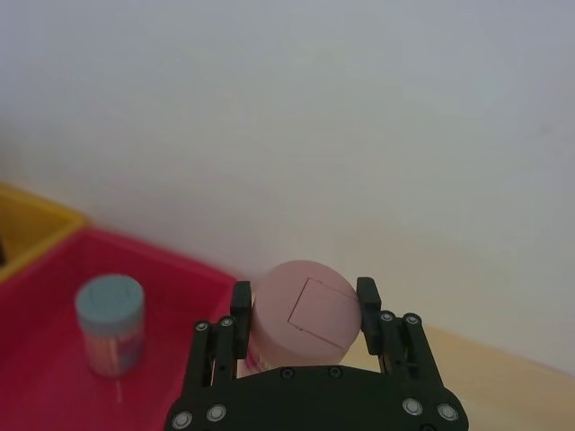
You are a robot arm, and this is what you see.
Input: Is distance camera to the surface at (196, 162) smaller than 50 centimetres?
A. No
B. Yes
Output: B.
